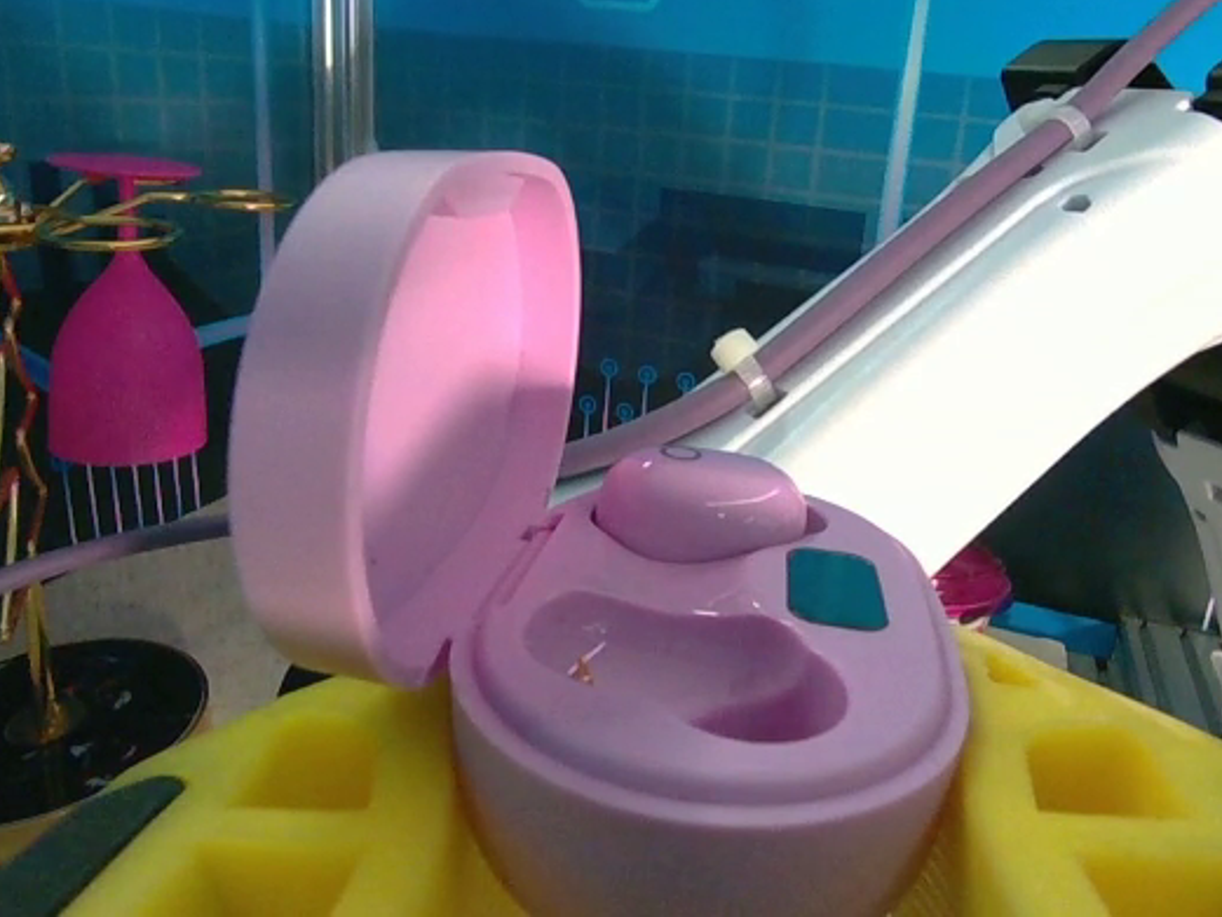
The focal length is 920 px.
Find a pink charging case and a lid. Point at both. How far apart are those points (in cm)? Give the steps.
Pink charging case: pixel (700, 735), depth ≈ 5.9 cm
Lid: pixel (402, 402), depth ≈ 7.8 cm
Offset across the image ≈ 3.3 cm
Depth offset = 7.8 − 5.9 = 1.9 cm
Total distance = √(offset across the image² + depth offset²) = √(3.3² + 1.9²) = 3.8 cm
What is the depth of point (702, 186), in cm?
75.9
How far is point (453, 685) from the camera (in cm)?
6.7
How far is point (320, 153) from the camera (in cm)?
83.4
